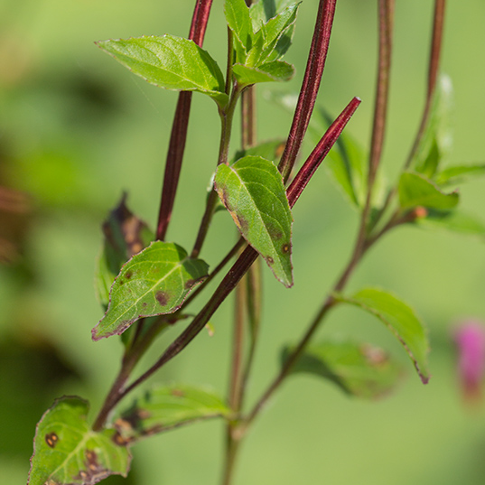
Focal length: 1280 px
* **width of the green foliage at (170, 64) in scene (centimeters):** 0.7
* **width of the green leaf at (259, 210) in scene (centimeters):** 0.8
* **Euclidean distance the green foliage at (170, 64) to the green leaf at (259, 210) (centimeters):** 2.3
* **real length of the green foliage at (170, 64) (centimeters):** 1.8
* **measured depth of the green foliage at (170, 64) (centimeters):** 17.3
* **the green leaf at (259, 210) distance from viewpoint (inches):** 6.6
